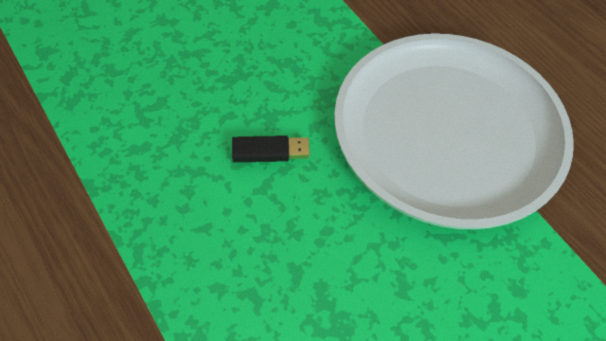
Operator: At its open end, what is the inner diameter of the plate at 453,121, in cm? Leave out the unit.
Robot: 13.1
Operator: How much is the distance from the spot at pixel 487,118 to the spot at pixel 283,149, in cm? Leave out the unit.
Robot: 12.8
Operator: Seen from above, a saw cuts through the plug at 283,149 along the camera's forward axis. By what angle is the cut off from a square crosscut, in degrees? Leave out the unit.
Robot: 3
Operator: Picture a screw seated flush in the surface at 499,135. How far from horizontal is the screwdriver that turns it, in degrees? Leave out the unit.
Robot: 90
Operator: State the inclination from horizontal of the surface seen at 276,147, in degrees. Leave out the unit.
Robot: 0
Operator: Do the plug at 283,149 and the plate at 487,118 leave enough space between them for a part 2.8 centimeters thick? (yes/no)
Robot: No.
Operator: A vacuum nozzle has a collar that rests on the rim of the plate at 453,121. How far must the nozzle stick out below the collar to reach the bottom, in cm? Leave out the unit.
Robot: 1.1
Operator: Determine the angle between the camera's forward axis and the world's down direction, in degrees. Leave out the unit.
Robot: 32
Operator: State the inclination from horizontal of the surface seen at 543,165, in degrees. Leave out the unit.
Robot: 22
